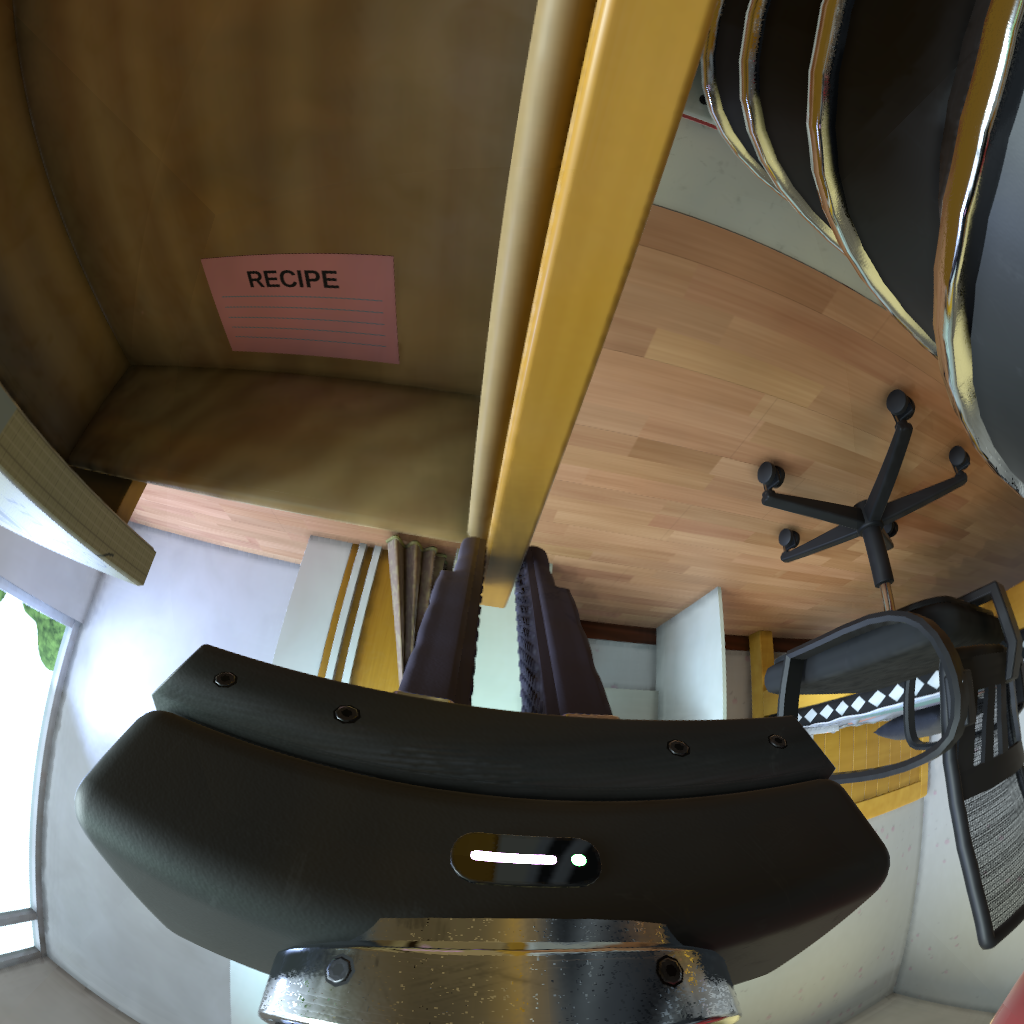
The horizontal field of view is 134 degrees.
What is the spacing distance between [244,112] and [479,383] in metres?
0.211

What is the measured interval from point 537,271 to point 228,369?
27.5 centimetres

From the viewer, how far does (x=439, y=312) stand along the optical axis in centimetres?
22.2

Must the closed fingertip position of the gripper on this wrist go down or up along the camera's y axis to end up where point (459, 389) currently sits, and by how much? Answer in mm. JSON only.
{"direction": "up", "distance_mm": 104}

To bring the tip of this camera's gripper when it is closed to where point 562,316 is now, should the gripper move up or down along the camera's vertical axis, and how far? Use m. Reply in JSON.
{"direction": "up", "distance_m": 0.064}

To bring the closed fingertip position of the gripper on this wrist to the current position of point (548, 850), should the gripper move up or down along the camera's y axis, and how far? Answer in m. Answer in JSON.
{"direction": "down", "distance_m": 0.018}

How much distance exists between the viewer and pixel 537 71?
55 mm

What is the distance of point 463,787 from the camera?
0.056m

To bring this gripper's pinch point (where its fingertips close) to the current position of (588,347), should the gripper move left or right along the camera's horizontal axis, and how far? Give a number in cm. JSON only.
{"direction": "right", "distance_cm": 2.1}

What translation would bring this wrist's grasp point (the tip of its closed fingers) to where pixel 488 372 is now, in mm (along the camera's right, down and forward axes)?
(-2, -68, -76)

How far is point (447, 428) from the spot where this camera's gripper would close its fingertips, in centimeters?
9.8

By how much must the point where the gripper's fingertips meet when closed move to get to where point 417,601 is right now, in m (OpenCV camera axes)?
(-0.290, 0.255, 1.125)

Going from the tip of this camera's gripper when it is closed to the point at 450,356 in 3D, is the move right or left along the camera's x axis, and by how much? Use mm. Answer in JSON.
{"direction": "left", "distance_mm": 32}

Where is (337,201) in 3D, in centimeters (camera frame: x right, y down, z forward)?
(-8.4, -15.0, 16.3)

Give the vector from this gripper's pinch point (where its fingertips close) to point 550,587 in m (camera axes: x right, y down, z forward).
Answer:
(0.019, 0.002, -0.048)

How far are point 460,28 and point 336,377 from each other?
22.4cm

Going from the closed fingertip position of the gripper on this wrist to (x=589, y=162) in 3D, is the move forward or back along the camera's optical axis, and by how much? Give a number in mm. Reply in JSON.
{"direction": "back", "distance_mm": 153}

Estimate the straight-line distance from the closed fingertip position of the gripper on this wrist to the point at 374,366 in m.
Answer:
0.154

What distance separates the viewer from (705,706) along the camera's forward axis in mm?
1321

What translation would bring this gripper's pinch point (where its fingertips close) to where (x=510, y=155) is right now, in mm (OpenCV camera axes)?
(4, -176, -63)
